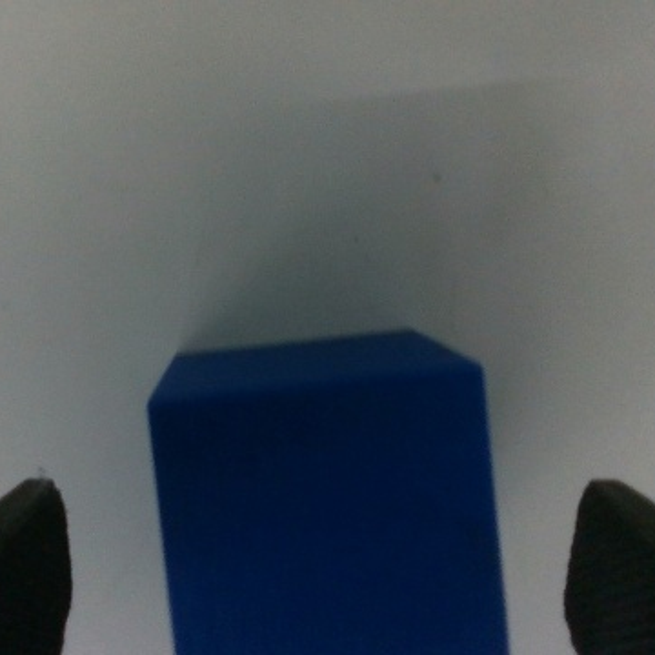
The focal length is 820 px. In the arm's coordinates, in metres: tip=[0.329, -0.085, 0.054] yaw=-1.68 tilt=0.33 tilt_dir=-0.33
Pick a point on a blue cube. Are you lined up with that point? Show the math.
Blue cube: at (321, 490)
Where the gripper would land: (313, 553)
Offset right in the picture ≈ 0.001 m
Offset up in the picture ≈ 0.010 m
Picture right, in the arm's axes = (cos(yaw), sin(yaw)) = (cos(-1.68), sin(-1.68)) = (-0.109, -0.994)
Picture up, in the arm's axes = (-sin(yaw), cos(yaw)) = (0.994, -0.109)
Move = offset right * picture right + offset up * picture up = 0.001 * (-0.109, -0.994) + 0.010 * (0.994, -0.109) = (0.010, -0.002) m
New position = tip + move = (0.329, -0.085) + (0.010, -0.002) = (0.339, -0.087) m
Distance to move = sqrt(0.010^2 + (-0.002)^2) = 0.010 m
Lined up (within 0.02 m)? 0.010 < 0.02, so yes
